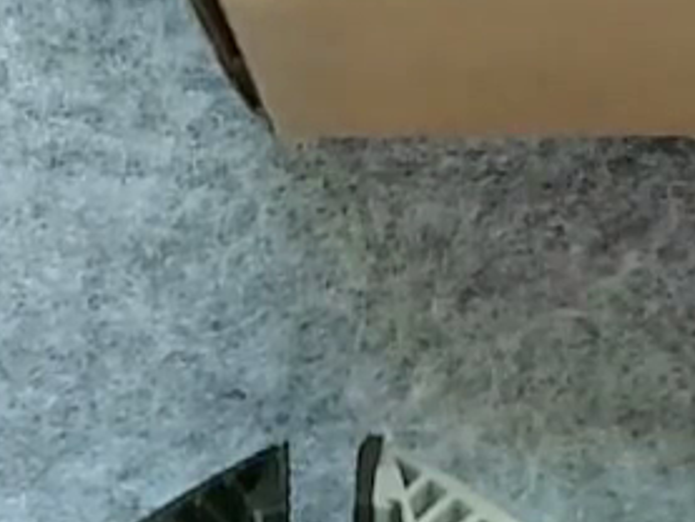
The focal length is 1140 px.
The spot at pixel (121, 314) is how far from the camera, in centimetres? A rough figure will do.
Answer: 13 centimetres
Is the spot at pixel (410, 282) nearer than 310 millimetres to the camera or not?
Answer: yes
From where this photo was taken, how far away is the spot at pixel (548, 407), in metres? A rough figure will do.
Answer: 0.13 metres
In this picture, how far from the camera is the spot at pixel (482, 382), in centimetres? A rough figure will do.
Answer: 13 centimetres
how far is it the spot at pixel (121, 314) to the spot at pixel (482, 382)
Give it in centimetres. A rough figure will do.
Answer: 4 centimetres
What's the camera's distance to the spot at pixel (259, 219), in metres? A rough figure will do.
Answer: 0.13 metres
